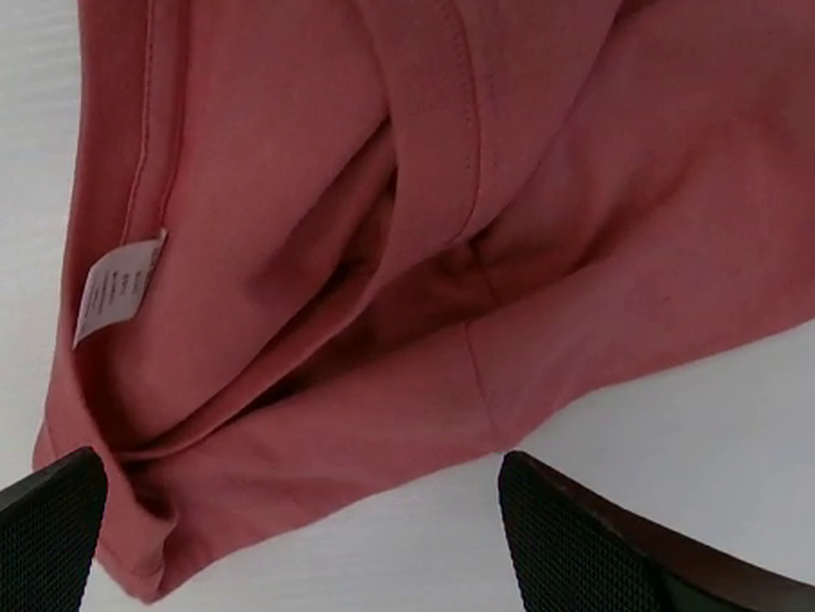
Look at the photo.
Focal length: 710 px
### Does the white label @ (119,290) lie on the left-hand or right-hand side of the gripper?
Left

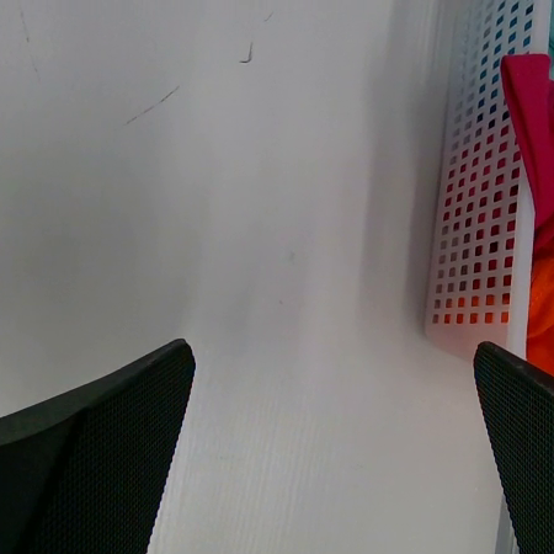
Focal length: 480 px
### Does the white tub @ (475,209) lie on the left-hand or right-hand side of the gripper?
Right

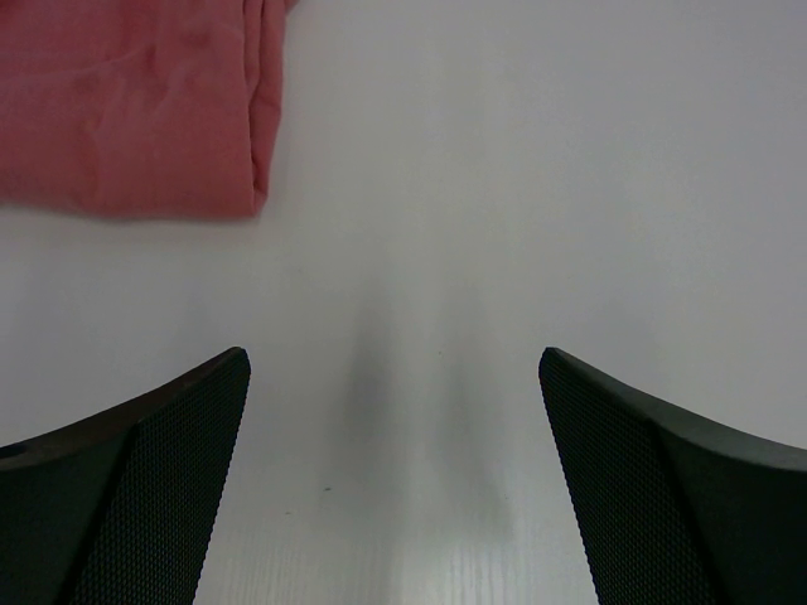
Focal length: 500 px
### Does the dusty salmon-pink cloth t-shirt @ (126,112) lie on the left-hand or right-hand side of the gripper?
Left

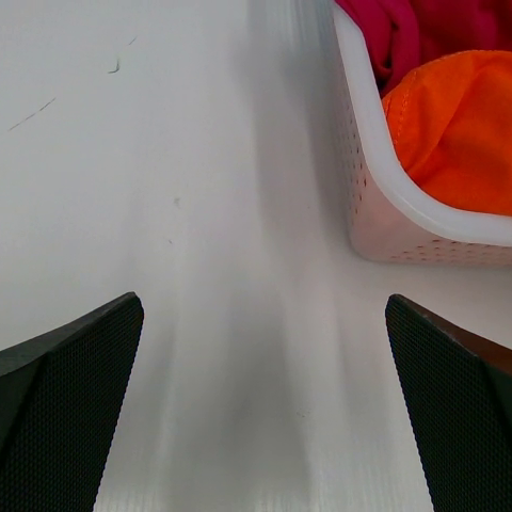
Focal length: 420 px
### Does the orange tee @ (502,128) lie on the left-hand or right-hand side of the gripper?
Right

